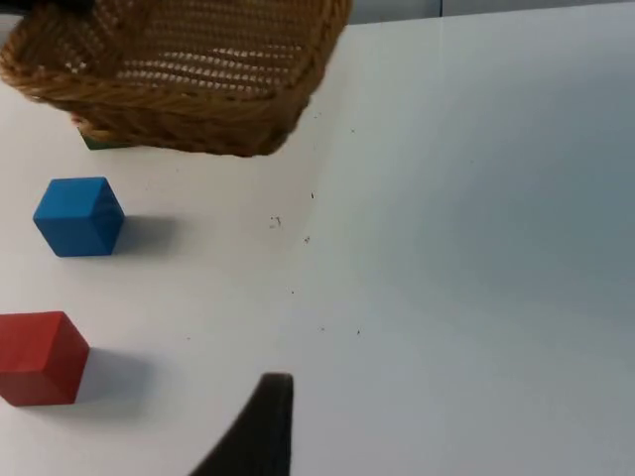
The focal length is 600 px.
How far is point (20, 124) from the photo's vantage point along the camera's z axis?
68.6cm

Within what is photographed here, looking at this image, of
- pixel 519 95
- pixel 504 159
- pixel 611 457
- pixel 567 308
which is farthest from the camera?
pixel 519 95

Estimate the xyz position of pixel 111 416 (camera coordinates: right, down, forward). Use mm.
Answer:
(-147, 115, 436)

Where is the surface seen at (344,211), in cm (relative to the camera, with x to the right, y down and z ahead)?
(2.5, -3.9, 54.4)

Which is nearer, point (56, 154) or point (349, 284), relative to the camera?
point (349, 284)

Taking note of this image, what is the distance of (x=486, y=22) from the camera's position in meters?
0.722

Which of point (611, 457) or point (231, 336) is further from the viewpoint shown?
point (231, 336)

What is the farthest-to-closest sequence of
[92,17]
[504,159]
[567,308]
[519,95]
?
1. [519,95]
2. [504,159]
3. [567,308]
4. [92,17]

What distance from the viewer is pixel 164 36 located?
1.488ft

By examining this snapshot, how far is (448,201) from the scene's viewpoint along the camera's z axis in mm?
538

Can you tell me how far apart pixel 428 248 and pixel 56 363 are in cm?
29.8

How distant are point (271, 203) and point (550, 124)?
0.282 meters

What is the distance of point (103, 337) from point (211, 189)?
177 millimetres

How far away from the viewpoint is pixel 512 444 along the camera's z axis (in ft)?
1.286

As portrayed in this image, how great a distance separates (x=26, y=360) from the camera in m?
0.415

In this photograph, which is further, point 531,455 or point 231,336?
point 231,336

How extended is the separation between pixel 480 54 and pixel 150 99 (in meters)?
0.460

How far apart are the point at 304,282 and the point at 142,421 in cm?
16.2

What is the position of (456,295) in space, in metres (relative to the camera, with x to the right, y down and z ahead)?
(0.109, 0.031, 0.472)

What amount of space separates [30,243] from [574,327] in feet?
1.541

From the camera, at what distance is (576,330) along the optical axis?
44.1 cm

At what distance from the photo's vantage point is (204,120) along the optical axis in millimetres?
342

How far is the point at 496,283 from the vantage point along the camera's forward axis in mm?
476
